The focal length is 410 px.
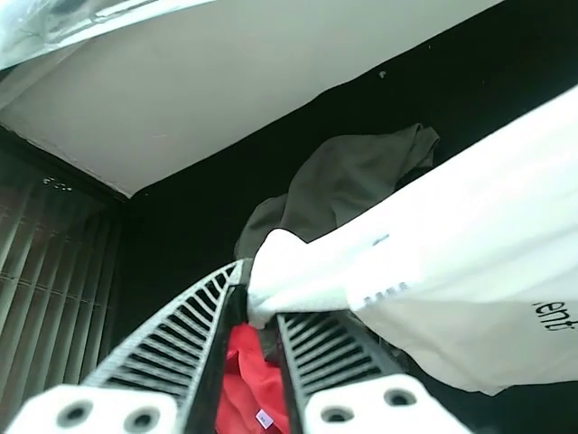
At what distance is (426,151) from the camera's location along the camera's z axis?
509 millimetres

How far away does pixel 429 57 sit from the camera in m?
0.56

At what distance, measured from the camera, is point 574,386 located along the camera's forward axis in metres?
0.33

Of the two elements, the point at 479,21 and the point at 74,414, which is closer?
the point at 74,414

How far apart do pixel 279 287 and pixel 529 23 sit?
0.53 meters

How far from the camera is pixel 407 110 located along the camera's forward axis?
0.56 metres

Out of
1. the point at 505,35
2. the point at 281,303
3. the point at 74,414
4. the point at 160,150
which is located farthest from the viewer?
the point at 160,150

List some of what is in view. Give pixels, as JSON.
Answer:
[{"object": "red shirt", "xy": [241, 388]}, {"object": "grey shirt", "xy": [348, 180]}]

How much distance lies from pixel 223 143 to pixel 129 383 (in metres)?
0.64

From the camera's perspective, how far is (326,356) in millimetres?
92

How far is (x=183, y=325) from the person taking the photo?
0.333 ft

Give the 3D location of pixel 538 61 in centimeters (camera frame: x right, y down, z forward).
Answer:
(29.4, -17.8, 47.9)

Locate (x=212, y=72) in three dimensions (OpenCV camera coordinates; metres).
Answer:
(-0.108, -0.201, 0.585)

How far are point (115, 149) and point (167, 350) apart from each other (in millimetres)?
682

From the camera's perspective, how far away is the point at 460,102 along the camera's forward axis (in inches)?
20.65

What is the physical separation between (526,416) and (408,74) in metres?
0.43

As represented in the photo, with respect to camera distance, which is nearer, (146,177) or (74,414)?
(74,414)

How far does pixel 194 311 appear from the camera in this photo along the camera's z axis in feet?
0.35
